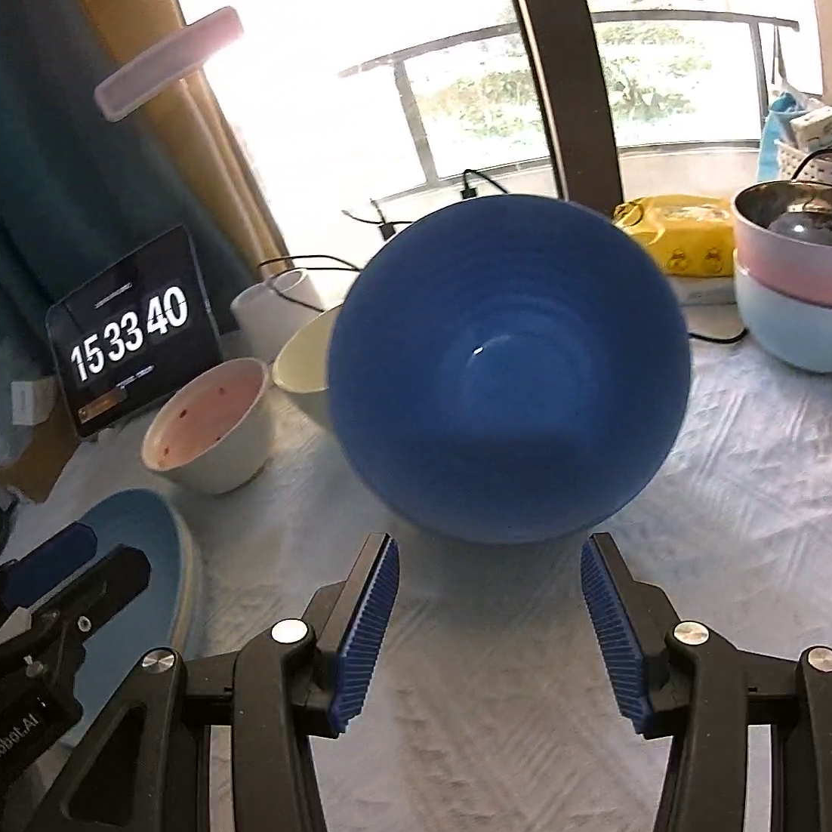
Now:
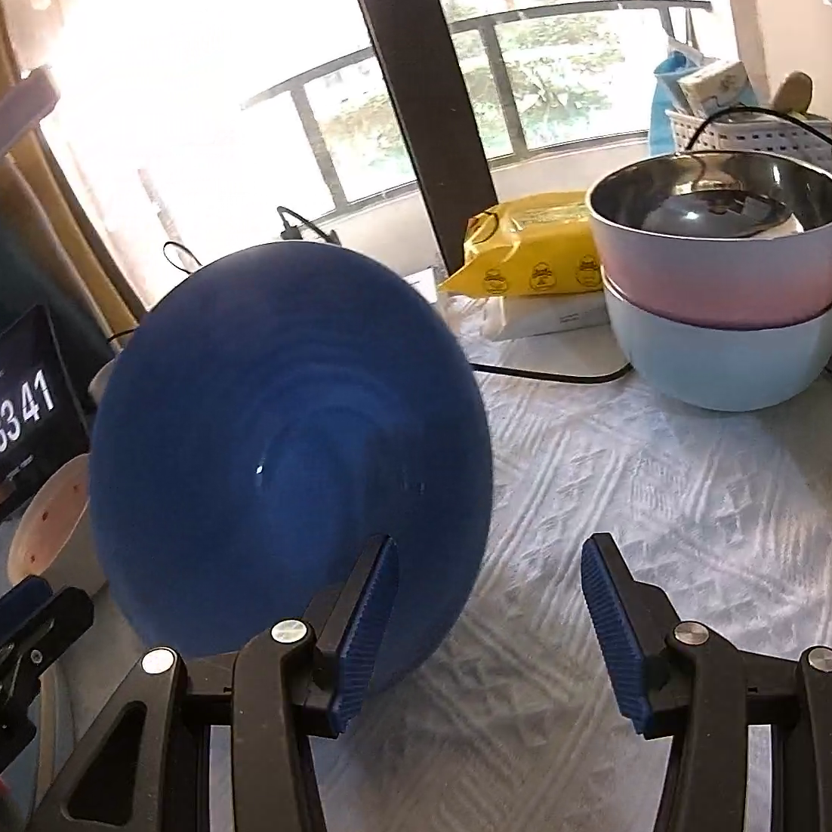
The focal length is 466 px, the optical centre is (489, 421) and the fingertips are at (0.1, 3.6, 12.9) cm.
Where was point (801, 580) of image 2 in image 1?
out of view
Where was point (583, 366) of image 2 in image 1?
[708, 331]
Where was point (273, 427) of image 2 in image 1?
[473, 342]
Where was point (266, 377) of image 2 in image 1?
[474, 301]
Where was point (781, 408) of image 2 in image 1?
out of view
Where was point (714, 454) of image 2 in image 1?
[804, 401]
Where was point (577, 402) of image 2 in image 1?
[705, 355]
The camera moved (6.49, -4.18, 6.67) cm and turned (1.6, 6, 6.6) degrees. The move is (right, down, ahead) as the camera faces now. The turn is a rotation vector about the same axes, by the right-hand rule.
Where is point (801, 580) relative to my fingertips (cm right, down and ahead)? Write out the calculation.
In image 1: out of view, so can't triangulate
Depth ≈ 14.1 cm
Right of the camera ≈ 11.9 cm
Down from the camera ≈ 6.1 cm
From the fingertips = (right, down, depth) - fingertips = (11.9, 6.1, 14.1) - (0.1, 3.6, 12.9) = (11.8, 2.5, 1.2) cm
Between the fingers? no
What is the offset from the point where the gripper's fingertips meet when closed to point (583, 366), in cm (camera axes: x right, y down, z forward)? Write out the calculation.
In image 1: (708, 331)
Lens distortion: too large to triangulate
Depth ≈ 26.6 cm
Right of the camera = (x - centre x) · depth / focal length = (583 - 489) · 26.6 / 466 = 5.4 cm
Down from the camera = (y - centre y) · depth / focal length = (366 - 421) · 26.6 / 466 = -3.1 cm
From the fingertips = (right, down, depth) - fingertips = (5.4, -3.1, 26.6) - (0.1, 3.6, 12.9) = (5.3, -6.7, 13.7) cm
Between the fingers? no
